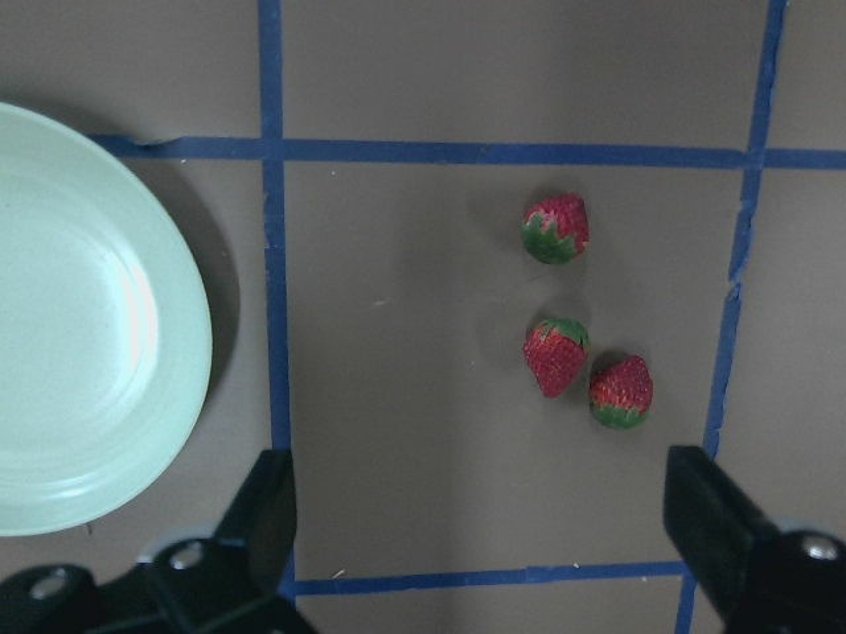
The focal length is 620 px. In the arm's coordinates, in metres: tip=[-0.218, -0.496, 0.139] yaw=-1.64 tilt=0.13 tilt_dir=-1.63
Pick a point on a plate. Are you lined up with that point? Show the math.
Plate: at (107, 324)
Where the gripper would land: (423, 327)
Gap right in the picture ≈ -0.150 m
Gap up in the picture ≈ 0.011 m
Picture right, in the arm's axes = (cos(yaw), sin(yaw)) = (cos(-1.64), sin(-1.64)) = (-0.069, -0.998)
Picture up, in the arm's axes = (-sin(yaw), cos(yaw)) = (0.998, -0.069)
Move = gap right · picture right + gap up · picture up = -0.150 · (-0.069, -0.998) + 0.011 · (0.998, -0.069) = (0.021, 0.149) m
Goal = tip + move = (-0.218, -0.496) + (0.021, 0.149) = (-0.197, -0.347) m
Length of the move = √(0.021² + 0.149²) = 0.150 m
Lined up (within 0.02 m)? 0.150 ≥ 0.02, so no
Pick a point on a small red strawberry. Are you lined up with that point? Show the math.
Small red strawberry: at (557, 346)
Where the gripper would land: (423, 327)
Gap right in the picture ≈ 0.063 m
Gap up in the picture ≈ -0.006 m
Picture right, in the arm's axes = (cos(yaw), sin(yaw)) = (cos(-1.64), sin(-1.64)) = (-0.069, -0.998)
Picture up, in the arm's axes = (-sin(yaw), cos(yaw)) = (0.998, -0.069)
Move = gap right · picture right + gap up · picture up = 0.063 · (-0.069, -0.998) + (-0.006) · (0.998, -0.069) = (-0.010, -0.062) m
Goal = tip + move = (-0.218, -0.496) + (-0.010, -0.062) = (-0.228, -0.558) m
Length of the move = √((-0.010)² + (-0.062)²) = 0.063 m
Lined up (within 0.02 m)? 0.063 ≥ 0.02, so no
